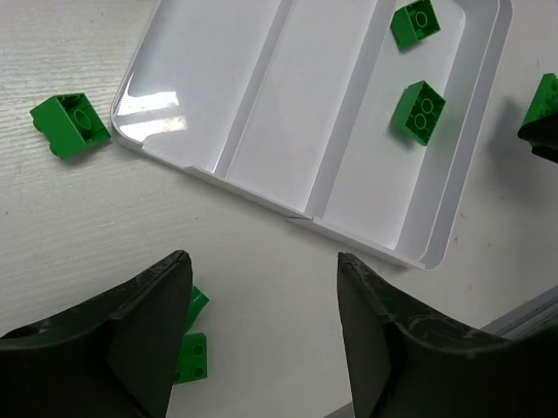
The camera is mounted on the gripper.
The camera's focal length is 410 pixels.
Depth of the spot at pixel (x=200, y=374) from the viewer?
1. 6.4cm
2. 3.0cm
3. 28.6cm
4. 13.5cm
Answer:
3
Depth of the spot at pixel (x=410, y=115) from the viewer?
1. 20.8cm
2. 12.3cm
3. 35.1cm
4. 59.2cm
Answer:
3
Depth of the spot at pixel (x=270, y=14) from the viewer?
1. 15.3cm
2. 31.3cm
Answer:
2
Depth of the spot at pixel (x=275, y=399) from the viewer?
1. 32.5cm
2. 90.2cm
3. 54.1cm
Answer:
1
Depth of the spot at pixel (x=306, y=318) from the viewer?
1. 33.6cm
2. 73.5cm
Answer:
1
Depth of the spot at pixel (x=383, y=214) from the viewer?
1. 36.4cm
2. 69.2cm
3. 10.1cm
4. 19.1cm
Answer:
1
